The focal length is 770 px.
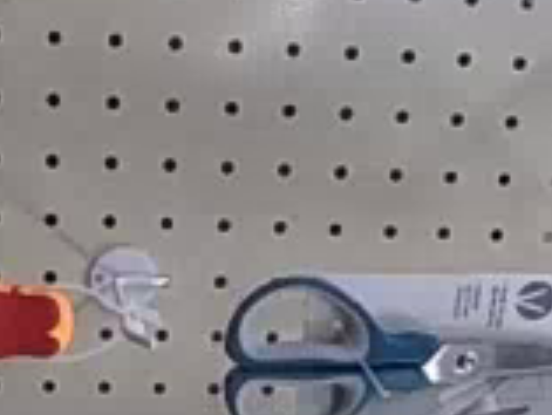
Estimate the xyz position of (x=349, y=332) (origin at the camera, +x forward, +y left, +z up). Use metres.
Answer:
(0.319, -0.029, -0.052)

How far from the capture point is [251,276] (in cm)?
39.6

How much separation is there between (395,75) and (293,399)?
0.174 metres

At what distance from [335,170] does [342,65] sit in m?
0.052

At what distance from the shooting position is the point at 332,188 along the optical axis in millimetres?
401

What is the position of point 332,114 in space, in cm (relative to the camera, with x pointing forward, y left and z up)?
(39.7, -2.6, 4.5)

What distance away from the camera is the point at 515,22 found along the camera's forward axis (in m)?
0.413

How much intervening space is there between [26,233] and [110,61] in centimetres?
9.4

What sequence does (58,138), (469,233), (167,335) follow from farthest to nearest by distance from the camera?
(469,233) → (167,335) → (58,138)

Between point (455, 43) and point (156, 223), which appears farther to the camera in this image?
point (455, 43)

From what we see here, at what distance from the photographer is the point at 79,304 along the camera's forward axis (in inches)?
14.84

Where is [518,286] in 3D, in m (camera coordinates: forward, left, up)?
(0.336, -0.099, -0.034)

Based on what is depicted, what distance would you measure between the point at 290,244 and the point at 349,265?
3.4cm

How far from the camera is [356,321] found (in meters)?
0.316

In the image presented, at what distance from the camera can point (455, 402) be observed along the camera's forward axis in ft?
1.102

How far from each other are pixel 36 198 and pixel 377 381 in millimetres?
183

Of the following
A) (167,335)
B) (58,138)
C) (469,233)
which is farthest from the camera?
(469,233)

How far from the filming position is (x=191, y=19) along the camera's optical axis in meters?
0.376

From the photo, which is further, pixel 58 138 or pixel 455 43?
pixel 455 43

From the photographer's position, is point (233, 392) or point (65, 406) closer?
point (233, 392)

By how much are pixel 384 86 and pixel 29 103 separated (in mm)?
175

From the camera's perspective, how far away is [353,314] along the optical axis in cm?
31.5

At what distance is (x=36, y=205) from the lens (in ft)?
1.205
